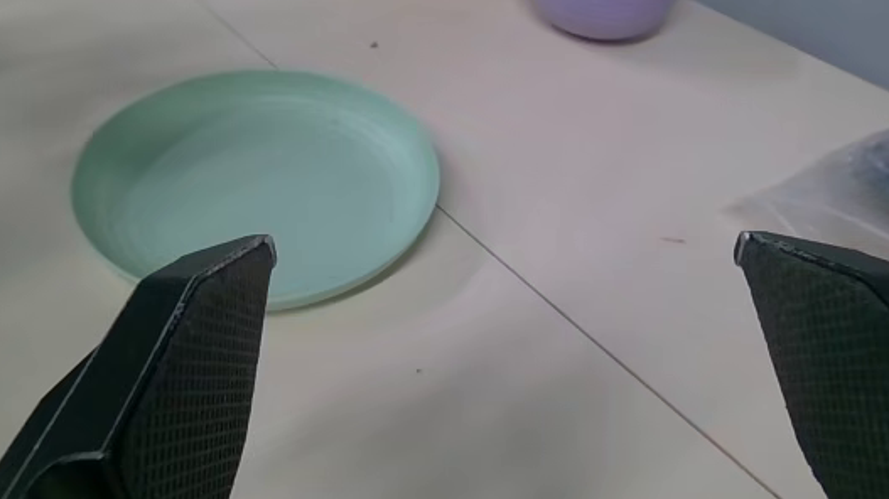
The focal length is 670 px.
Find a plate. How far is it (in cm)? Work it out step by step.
Pixel: (306, 159)
Opposite edges: (87, 145), (425, 221)
Apparent size = sqrt((425 - 87)**2 + (221 - 145)**2) = 346 px
True size ~ 19.7 cm
Distance = focal length * true size / apparent size = 670 * 19.7 / 346 = 38.1 cm
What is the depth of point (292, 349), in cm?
30.0
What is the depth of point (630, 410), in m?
0.297
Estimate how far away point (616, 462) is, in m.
0.277
